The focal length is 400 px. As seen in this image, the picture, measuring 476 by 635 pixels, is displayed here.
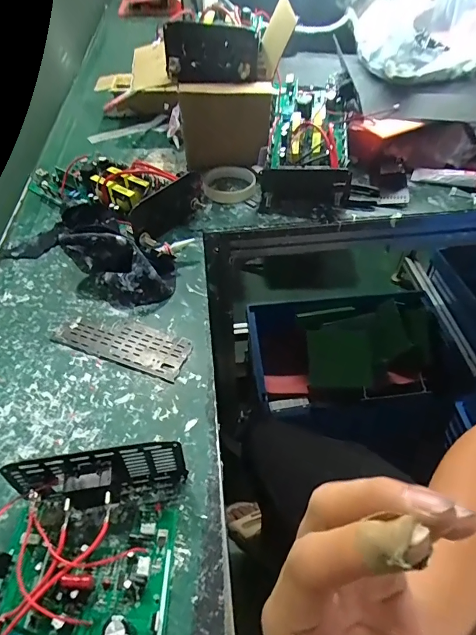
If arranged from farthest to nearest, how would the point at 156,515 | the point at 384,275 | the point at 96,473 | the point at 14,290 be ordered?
the point at 384,275 → the point at 14,290 → the point at 156,515 → the point at 96,473

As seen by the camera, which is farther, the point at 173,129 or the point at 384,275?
the point at 384,275

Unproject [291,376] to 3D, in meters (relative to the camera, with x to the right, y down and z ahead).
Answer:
(0.146, 0.160, 1.081)

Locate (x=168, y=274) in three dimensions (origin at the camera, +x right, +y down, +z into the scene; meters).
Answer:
(-0.091, -0.056, 0.520)

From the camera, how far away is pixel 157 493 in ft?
1.120

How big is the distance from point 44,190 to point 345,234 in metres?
0.480

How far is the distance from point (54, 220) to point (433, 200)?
22.93 inches

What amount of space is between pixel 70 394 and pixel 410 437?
2.657 feet

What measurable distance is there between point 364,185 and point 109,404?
1.665 feet

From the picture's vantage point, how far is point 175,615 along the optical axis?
0.287m

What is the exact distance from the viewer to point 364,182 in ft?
2.132

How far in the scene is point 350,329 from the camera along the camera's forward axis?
107.1cm

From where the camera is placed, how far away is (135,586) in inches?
11.57

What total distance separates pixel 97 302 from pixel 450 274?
1.153 m

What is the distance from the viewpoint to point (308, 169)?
0.568m

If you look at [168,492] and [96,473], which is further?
[168,492]

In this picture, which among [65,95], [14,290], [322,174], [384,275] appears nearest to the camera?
[14,290]

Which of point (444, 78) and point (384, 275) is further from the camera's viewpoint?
point (384, 275)

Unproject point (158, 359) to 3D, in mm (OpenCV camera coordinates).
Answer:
(-87, 46, 431)

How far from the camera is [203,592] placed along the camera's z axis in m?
0.297

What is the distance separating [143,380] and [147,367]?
0.61 inches

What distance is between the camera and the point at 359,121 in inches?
25.38

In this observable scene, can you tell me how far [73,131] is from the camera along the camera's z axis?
0.775m
